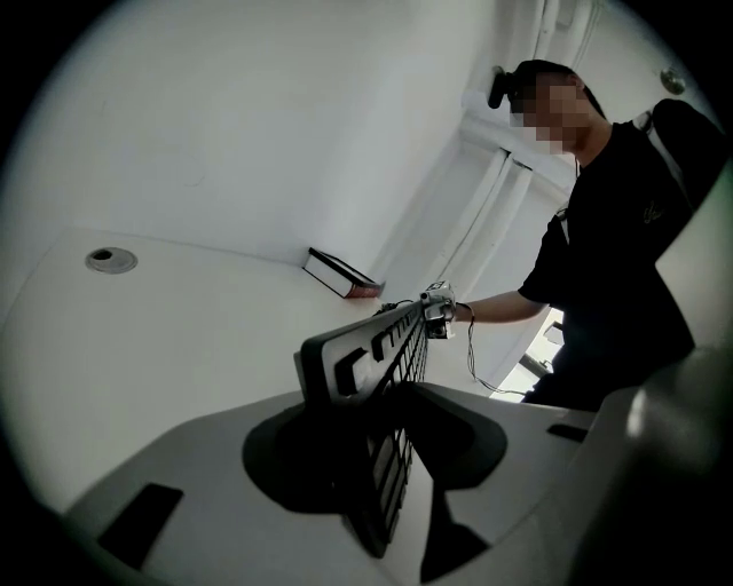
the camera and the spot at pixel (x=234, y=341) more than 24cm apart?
No
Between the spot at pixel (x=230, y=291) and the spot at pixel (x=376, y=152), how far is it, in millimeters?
560mm
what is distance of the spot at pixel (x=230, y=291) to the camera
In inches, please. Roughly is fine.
8in
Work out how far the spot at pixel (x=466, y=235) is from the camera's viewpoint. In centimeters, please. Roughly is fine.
90cm
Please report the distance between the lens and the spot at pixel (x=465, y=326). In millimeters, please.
1014mm
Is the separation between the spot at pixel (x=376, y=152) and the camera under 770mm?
Yes
